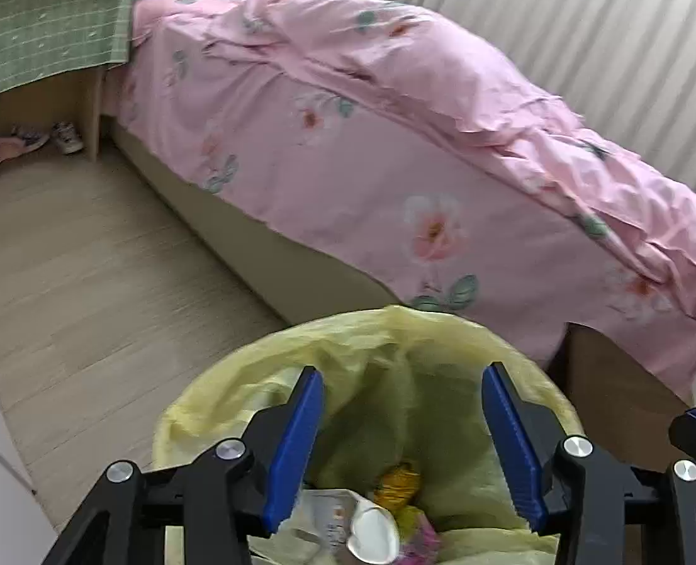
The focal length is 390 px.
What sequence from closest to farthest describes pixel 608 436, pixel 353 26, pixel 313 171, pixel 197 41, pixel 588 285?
1. pixel 608 436
2. pixel 588 285
3. pixel 353 26
4. pixel 313 171
5. pixel 197 41

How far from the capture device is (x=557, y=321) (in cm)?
50.0

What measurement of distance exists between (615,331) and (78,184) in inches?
59.54

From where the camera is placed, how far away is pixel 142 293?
0.864 m

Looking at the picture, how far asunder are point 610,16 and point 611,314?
6.928 feet

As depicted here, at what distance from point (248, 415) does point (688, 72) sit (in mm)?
2462

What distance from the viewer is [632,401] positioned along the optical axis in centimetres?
30.5

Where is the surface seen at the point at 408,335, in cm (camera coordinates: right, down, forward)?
(4.4, 4.0, 28.4)

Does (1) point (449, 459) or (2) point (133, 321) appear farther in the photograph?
(2) point (133, 321)

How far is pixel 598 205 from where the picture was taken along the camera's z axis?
0.433 m

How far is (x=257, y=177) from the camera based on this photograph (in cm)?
78.0

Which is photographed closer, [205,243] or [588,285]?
[588,285]

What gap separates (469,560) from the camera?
15.0cm

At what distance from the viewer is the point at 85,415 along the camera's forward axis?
60.1 centimetres

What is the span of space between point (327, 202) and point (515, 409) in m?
0.624

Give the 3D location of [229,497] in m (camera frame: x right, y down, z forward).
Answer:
(-0.026, 0.044, 0.069)

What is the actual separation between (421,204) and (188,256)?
693 millimetres

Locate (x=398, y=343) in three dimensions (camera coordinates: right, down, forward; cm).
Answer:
(3.7, 4.5, 28.3)

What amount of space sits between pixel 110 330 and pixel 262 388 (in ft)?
2.402

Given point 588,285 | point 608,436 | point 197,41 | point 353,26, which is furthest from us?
point 197,41

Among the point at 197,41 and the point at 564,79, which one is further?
the point at 564,79

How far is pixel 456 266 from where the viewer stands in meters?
0.572

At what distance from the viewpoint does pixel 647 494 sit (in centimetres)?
5.8
